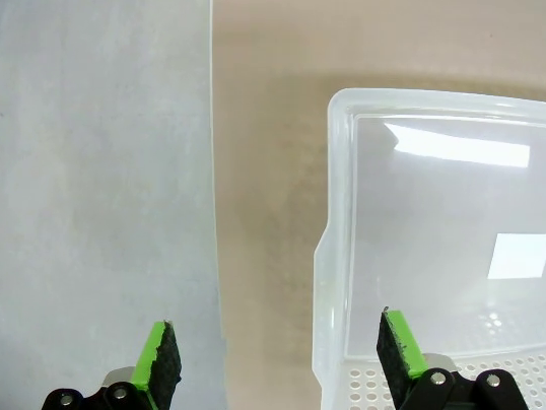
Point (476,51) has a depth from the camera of 18.6 cm.
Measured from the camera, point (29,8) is 107.8 cm away.
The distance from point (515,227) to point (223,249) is 20.5 cm.
